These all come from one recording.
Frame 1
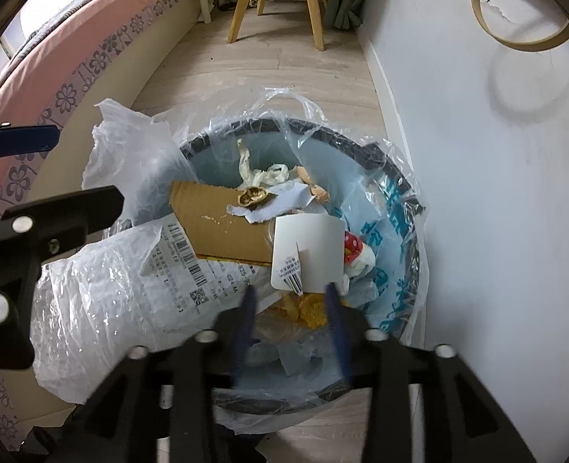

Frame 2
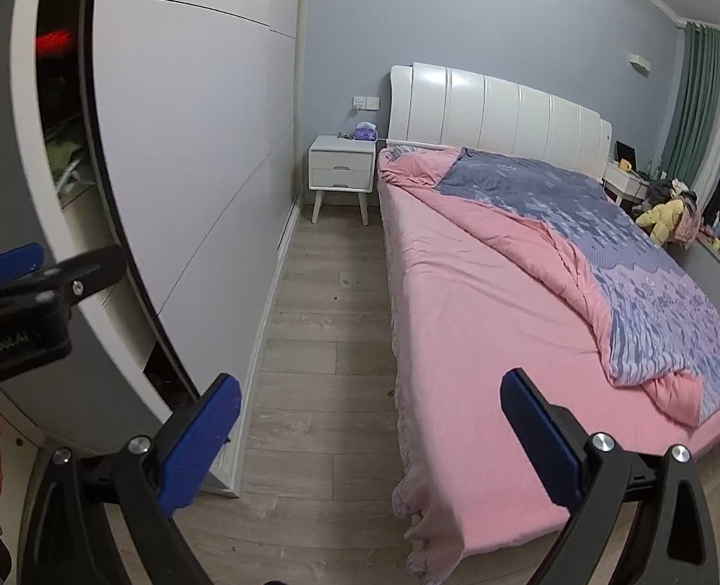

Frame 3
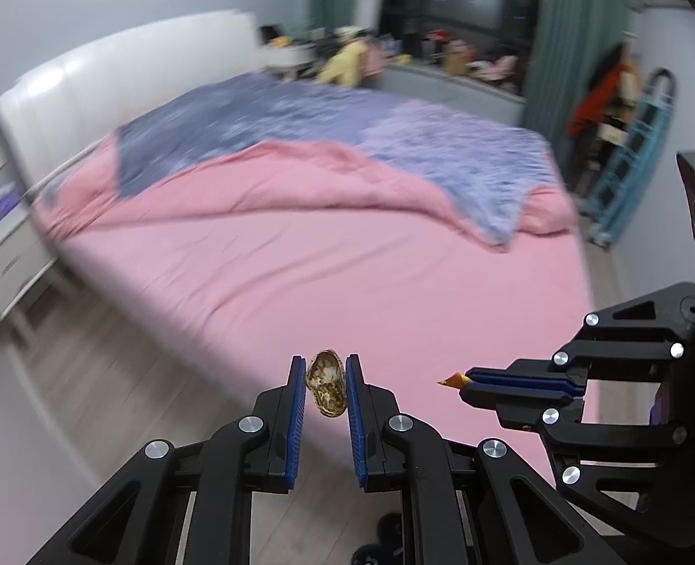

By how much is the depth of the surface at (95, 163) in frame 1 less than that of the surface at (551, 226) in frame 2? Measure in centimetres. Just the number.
114.6
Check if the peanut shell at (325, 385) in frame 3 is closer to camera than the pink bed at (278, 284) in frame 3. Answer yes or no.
yes
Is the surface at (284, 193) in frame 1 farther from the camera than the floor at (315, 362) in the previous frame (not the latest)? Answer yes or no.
no
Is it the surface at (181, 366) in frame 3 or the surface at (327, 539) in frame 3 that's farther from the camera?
surface at (181, 366) in frame 3
